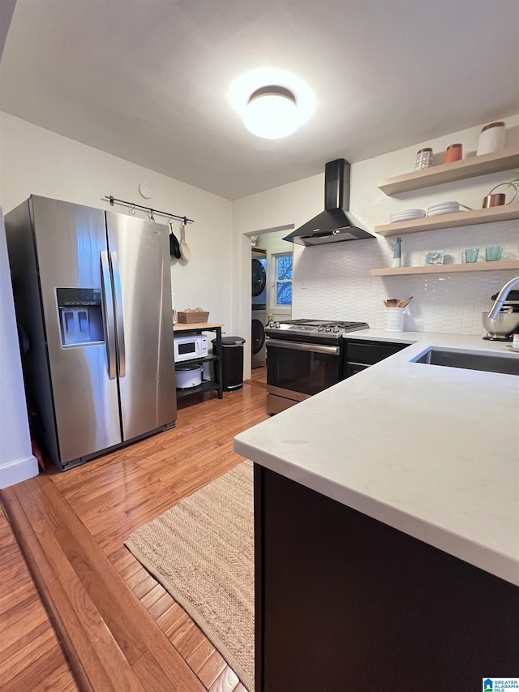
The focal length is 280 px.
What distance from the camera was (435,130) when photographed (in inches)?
86.4

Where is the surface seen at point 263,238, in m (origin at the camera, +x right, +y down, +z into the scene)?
(0.08, -1.94, 5.09)

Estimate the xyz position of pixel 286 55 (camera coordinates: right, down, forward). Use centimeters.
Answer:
(15, -156, 151)

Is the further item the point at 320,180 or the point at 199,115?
the point at 320,180

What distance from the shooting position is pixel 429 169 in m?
2.13

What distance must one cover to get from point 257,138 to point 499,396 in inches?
98.0

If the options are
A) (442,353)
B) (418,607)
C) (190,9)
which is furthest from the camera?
(442,353)

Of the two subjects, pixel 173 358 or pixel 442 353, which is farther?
pixel 173 358

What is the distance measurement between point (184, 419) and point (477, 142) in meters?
3.38

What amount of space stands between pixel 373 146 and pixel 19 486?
370cm

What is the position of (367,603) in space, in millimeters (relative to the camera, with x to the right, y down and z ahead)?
(185, 440, 481)

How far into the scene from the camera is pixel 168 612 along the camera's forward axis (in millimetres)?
1095

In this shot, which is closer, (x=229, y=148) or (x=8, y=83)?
(x=8, y=83)

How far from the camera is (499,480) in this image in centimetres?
44

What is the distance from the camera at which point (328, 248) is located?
308 centimetres

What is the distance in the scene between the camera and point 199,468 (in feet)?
6.57

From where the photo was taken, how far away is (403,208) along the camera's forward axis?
8.36 feet

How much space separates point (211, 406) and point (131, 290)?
158 cm

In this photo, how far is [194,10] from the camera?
1.30 metres

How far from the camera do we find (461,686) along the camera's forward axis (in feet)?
1.33

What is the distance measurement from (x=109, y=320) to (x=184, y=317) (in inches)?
43.2

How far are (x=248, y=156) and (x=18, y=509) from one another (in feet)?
10.3

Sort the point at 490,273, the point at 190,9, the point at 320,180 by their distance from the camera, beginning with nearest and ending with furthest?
the point at 190,9
the point at 490,273
the point at 320,180
